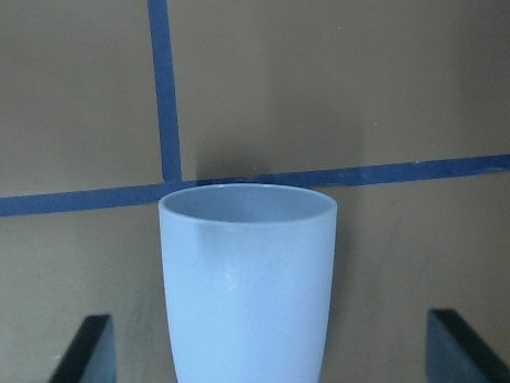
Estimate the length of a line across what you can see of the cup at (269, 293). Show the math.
Real span ≈ 6.8 cm
Edge pixels: (165, 293), (329, 293)
Span in the image = 329 - 165 = 164 px
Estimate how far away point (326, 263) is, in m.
0.210
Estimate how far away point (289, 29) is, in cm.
26.8
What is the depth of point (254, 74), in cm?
26.8
